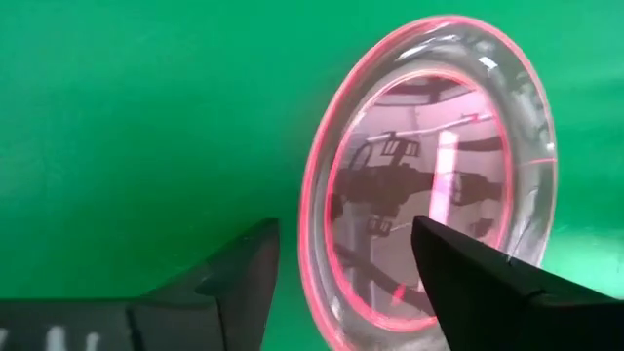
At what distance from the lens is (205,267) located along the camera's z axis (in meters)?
0.068

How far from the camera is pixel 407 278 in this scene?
14.7 centimetres

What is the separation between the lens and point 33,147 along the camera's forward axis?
0.087 m

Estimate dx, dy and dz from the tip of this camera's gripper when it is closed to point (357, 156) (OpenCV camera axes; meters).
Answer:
(0.007, -0.028, 0.020)

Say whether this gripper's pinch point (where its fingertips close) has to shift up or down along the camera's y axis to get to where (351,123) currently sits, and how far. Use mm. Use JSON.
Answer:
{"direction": "up", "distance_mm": 41}

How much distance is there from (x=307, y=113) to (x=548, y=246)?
0.189 m

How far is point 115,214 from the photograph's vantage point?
0.095 m

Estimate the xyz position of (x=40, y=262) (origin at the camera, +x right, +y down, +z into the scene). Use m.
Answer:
(-0.078, 0.024, 0.088)

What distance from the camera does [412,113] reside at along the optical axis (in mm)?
141

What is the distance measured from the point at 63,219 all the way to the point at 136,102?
4.0 centimetres

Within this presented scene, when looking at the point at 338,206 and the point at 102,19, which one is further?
the point at 338,206

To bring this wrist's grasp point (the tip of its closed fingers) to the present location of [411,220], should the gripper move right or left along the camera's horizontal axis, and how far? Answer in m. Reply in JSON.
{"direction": "right", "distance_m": 0.034}

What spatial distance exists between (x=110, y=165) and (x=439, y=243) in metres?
0.099

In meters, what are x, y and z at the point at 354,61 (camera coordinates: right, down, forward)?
(0.016, -0.047, 0.127)

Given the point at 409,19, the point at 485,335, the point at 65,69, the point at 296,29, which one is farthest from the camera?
the point at 409,19

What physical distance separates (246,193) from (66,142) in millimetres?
54

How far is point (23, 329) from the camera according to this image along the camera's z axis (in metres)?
0.036

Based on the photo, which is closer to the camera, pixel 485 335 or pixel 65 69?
pixel 485 335

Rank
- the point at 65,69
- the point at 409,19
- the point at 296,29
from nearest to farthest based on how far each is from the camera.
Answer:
the point at 65,69, the point at 296,29, the point at 409,19

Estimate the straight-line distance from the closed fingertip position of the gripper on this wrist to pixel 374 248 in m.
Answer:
0.034

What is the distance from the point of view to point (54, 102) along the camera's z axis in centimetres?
8.7

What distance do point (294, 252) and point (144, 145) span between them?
0.065 m

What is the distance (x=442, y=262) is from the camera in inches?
3.33

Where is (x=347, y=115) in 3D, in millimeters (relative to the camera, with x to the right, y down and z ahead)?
(13, -25, 127)

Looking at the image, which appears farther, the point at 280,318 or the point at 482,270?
the point at 280,318

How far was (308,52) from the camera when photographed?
119 mm
